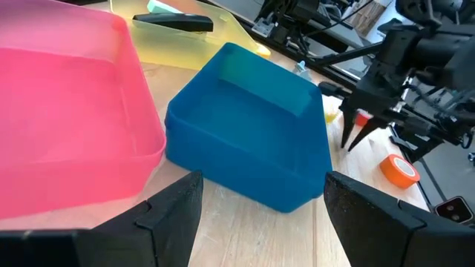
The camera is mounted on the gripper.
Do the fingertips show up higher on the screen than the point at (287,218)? Yes.
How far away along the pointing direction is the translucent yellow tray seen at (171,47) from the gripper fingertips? Roughly 31.7 cm.
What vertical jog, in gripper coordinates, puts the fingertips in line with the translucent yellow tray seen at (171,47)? Up by 5.9 cm.
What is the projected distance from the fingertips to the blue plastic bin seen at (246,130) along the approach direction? Roughly 25.5 cm.
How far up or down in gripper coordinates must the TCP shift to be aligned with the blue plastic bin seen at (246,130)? Down by 6.3 cm.
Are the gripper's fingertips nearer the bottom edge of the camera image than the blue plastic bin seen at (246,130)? Yes.
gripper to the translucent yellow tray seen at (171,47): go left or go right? Left.
